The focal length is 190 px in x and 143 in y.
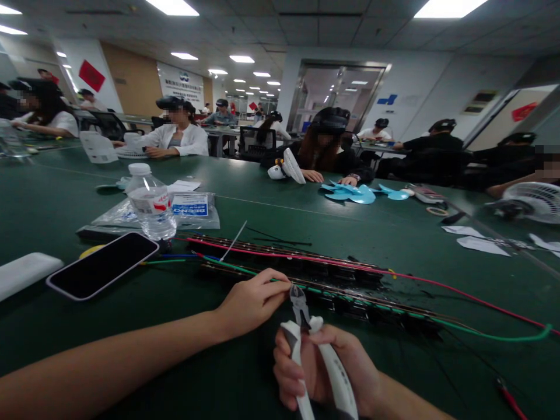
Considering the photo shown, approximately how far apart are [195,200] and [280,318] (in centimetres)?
47.7

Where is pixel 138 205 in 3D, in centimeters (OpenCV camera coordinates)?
(-28.0, -1.1, 33.8)

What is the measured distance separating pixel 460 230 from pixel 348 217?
1.216 feet

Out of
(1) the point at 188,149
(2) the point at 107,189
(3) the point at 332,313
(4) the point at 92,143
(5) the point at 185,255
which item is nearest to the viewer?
(3) the point at 332,313

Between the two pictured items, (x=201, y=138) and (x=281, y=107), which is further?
(x=281, y=107)

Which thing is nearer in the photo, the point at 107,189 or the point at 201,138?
the point at 107,189

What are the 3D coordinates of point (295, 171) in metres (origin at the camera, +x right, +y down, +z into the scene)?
(0.065, -0.227, 0.834)

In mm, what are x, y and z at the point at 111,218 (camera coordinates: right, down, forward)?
(-453, 31, 453)

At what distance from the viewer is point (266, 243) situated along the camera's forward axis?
46.6 centimetres

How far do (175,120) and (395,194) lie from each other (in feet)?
5.363

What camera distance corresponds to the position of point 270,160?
1071 millimetres

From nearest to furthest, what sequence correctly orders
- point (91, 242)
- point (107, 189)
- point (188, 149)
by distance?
1. point (91, 242)
2. point (107, 189)
3. point (188, 149)

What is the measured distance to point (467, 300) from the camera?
1.329 feet

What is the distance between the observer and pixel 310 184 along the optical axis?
3.028 feet

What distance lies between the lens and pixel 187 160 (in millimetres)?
1220

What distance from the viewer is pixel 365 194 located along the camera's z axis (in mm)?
855

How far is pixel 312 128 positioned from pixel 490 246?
0.953 metres

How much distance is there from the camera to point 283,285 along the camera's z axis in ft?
0.916

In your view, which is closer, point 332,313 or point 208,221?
point 332,313

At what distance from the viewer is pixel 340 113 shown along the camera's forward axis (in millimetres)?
1003

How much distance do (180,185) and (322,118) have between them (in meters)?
0.837

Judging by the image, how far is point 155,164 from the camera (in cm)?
103.9

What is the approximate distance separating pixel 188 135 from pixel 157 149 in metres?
0.494
